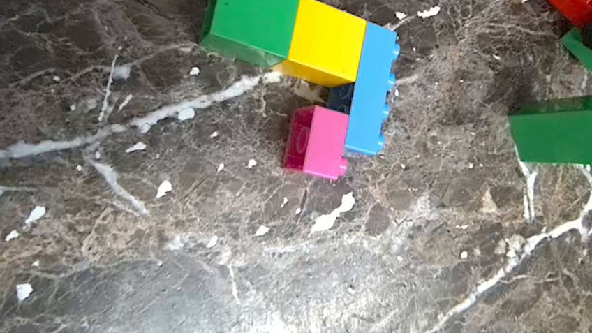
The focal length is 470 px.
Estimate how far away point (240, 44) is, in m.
0.218
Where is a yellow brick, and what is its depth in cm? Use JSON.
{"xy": [327, 40], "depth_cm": 23.6}
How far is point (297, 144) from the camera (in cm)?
24.4
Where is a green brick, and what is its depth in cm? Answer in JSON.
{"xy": [250, 15], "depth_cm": 22.1}
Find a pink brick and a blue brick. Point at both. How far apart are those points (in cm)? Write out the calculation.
Pink brick: at (320, 141), depth ≈ 23.1 cm
Blue brick: at (373, 89), depth ≈ 24.4 cm
Gap in the image plane ≈ 3.7 cm
Depth gap = 24.4 - 23.1 = 1.3 cm
Straight-line distance = sqrt(gap in the image plane^2 + depth gap^2) = sqrt(3.7^2 + 1.3^2) = 3.9 cm
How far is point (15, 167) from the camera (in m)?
0.206
